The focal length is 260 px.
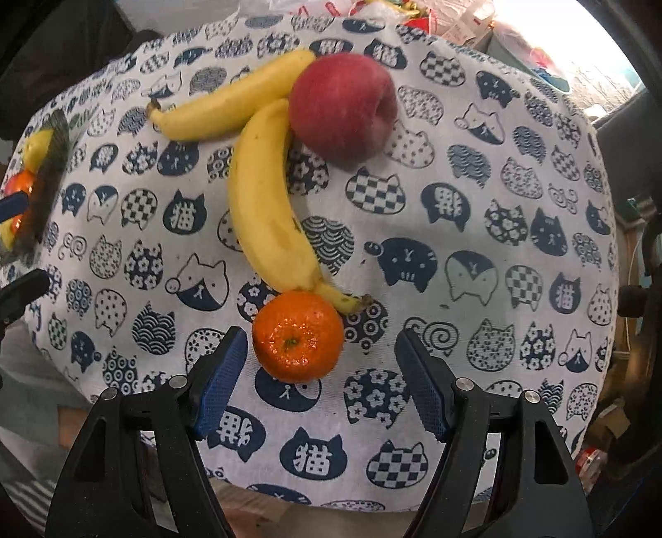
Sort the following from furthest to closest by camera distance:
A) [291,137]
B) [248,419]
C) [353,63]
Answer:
[291,137] > [248,419] > [353,63]

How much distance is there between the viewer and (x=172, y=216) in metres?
0.166

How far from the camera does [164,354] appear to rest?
0.143m

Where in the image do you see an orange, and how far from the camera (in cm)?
[298,335], 11.0 cm

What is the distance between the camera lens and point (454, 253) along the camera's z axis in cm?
15.4

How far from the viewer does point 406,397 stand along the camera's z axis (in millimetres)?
138

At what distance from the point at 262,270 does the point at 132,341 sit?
12.0 cm

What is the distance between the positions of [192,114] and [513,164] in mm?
258

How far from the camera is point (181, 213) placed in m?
0.166

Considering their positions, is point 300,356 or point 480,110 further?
point 480,110

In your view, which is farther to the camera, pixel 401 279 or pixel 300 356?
pixel 401 279

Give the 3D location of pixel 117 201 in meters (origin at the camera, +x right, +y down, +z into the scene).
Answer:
(-0.177, -0.058, 0.165)

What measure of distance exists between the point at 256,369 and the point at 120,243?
0.152 meters

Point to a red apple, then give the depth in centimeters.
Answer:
(344,112), 11.2 centimeters

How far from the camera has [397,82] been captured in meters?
0.162

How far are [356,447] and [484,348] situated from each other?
106mm

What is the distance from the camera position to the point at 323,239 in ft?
0.527

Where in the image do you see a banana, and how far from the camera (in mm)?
[265, 207], 132 mm

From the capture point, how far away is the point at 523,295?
14.2 centimetres

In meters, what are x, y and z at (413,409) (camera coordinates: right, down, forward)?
(0.058, 0.088, 0.134)
